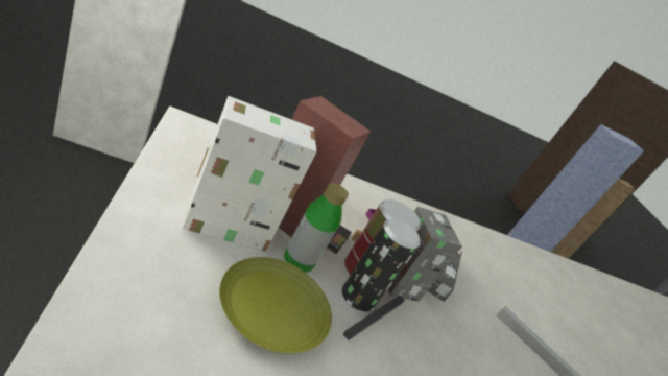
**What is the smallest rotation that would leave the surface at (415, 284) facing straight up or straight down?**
90 degrees

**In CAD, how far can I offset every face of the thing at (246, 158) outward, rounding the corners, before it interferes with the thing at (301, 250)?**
2.7 cm

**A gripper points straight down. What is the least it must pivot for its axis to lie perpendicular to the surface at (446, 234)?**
0 degrees

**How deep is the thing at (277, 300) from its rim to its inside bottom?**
1.0 cm

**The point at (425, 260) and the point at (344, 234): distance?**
14.7 cm

